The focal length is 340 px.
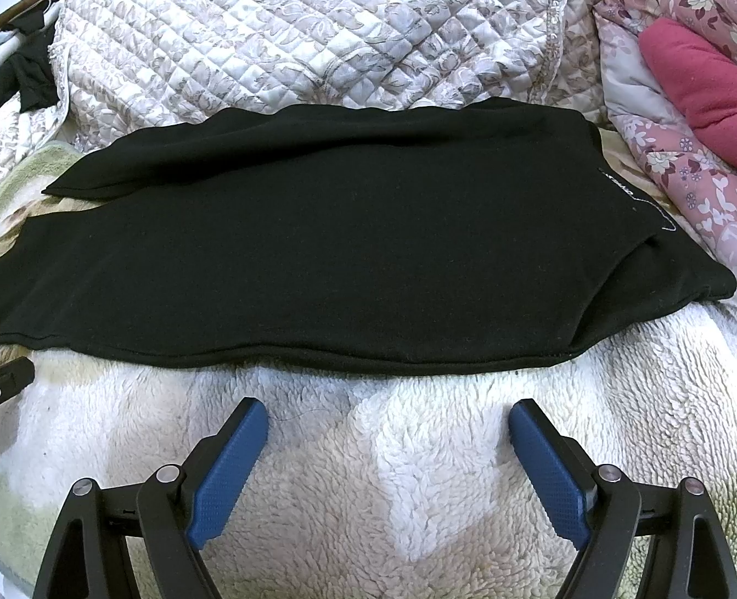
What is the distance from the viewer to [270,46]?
334 millimetres

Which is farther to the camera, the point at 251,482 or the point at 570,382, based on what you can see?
the point at 570,382

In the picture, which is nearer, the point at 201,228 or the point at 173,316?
the point at 173,316

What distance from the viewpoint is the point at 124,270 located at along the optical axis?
16.1 centimetres

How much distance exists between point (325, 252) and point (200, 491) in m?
0.116

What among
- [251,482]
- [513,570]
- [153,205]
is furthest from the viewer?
[153,205]

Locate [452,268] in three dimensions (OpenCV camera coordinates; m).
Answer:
(0.036, -0.014, 0.141)

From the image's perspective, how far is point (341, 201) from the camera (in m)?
0.183

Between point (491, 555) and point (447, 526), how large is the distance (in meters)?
0.017

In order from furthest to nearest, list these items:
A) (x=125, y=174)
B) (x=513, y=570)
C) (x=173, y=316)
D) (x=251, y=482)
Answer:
(x=125, y=174), (x=173, y=316), (x=251, y=482), (x=513, y=570)

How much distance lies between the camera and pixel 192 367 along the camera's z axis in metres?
0.122

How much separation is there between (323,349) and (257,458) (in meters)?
0.044

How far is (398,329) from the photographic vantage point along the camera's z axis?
0.397 ft

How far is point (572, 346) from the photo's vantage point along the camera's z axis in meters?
0.108

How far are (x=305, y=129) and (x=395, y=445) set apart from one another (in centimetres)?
23.6

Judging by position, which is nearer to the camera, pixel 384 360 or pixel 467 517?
pixel 467 517

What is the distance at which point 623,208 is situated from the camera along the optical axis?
0.519ft

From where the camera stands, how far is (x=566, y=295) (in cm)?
12.3

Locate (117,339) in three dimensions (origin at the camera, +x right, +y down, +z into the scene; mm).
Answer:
(-121, 18, 128)

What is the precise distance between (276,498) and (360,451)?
0.032 m

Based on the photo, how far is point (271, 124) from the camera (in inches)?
9.93

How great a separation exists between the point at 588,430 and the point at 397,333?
0.084m

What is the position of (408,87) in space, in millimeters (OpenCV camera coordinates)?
(47, -270, 367)
